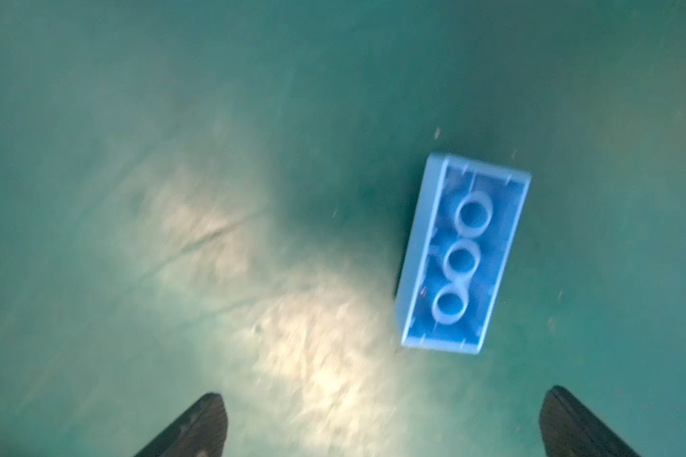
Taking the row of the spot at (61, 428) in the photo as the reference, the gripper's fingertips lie above it.
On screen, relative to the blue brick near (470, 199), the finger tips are lower.
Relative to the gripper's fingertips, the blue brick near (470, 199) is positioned 3 cm right, 4 cm up and 4 cm forward.
